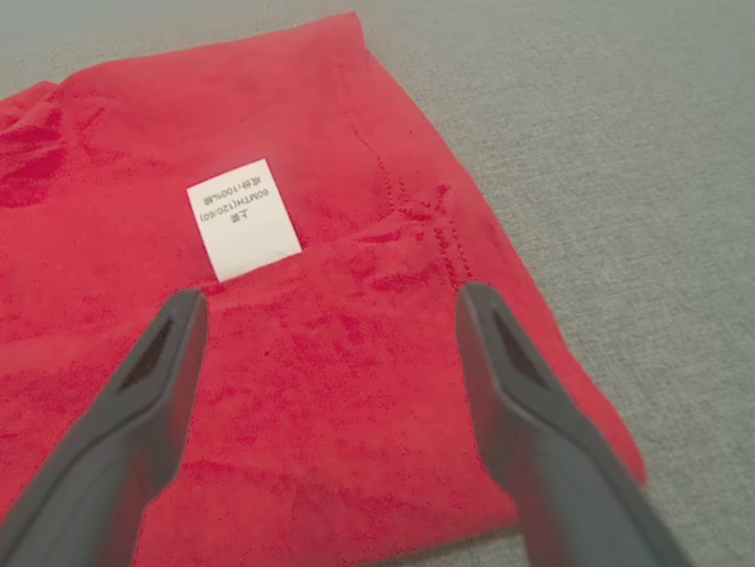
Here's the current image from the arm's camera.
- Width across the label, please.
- 1.0 inches
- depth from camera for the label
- 6.9 inches
